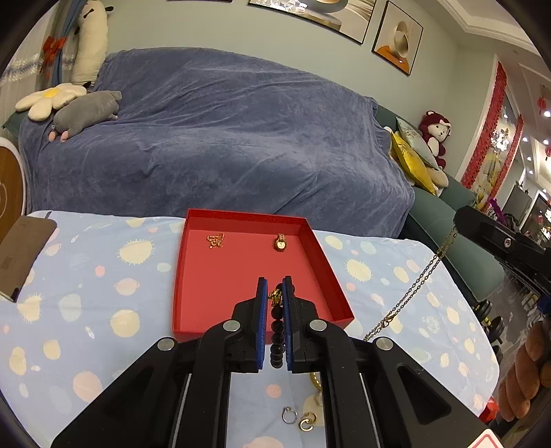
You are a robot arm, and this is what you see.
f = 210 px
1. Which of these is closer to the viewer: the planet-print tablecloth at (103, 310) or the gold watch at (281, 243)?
The planet-print tablecloth.
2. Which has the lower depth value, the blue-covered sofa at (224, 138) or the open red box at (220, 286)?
The open red box.
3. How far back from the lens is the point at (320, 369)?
2.6in.
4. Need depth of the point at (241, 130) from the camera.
39.3in.
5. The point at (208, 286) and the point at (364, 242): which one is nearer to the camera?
The point at (208, 286).
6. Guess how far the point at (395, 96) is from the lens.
56.9in.
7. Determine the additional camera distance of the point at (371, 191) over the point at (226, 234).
23.3in.
